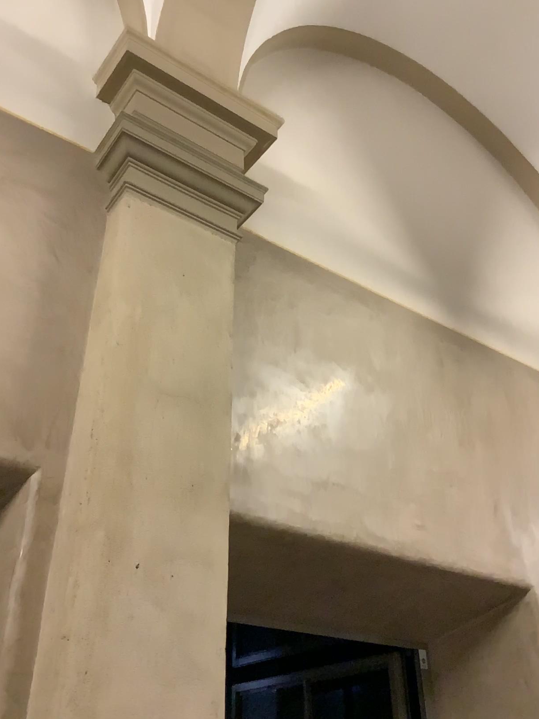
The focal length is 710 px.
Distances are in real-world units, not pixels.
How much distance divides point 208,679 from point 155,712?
19 cm

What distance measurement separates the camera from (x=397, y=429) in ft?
11.6

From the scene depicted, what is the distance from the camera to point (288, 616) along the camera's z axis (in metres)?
3.32

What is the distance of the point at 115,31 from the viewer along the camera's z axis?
11.8 ft

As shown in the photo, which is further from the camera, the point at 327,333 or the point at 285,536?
the point at 327,333

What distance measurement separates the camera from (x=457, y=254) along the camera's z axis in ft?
15.6

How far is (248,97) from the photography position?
13.7 feet

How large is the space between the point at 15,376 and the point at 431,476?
2077 millimetres

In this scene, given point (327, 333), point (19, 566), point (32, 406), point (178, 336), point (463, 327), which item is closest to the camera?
point (19, 566)

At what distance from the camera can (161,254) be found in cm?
280

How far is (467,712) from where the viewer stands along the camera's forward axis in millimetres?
3525

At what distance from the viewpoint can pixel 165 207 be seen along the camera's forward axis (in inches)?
116

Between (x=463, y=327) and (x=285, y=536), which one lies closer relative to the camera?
(x=285, y=536)

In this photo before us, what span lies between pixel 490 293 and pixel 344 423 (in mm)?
1956

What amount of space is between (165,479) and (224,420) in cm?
39

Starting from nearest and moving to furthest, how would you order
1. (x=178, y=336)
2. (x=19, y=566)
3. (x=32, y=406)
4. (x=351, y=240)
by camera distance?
(x=19, y=566)
(x=32, y=406)
(x=178, y=336)
(x=351, y=240)

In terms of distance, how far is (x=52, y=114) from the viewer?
9.99 ft

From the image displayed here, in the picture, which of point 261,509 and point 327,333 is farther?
point 327,333

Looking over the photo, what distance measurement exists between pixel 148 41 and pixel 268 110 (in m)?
0.81

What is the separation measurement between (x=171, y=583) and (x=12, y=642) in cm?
48

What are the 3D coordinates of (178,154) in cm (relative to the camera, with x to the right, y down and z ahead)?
(-40, -89, 304)

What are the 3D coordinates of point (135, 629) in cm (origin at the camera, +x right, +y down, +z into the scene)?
(-39, 78, 207)

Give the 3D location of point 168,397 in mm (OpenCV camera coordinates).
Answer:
(-358, 132, 2516)
